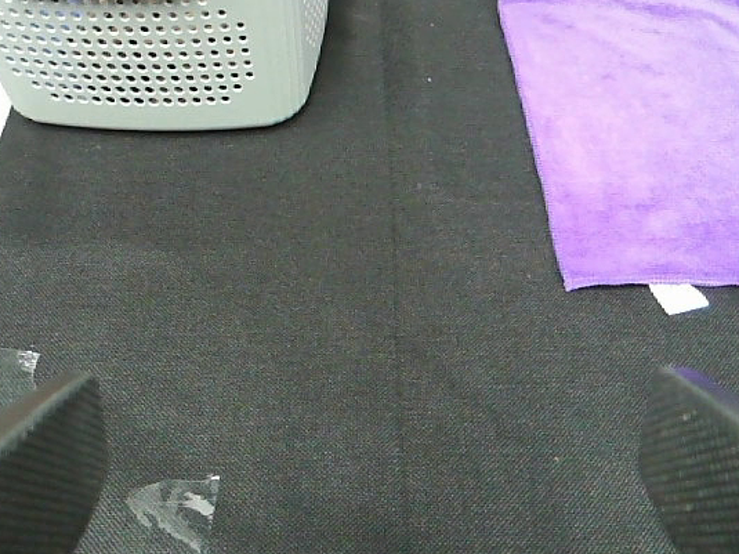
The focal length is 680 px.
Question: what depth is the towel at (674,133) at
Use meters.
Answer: Looks like 0.51 meters.

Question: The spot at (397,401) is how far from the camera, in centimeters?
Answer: 38 centimeters or so.

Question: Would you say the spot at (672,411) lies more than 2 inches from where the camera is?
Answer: yes

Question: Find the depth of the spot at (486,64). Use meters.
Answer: I'd say 0.55 meters.

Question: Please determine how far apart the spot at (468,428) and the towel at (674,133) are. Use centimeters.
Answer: It comes to 29 centimeters.

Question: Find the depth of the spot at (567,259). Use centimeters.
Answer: I'd estimate 45 centimeters.

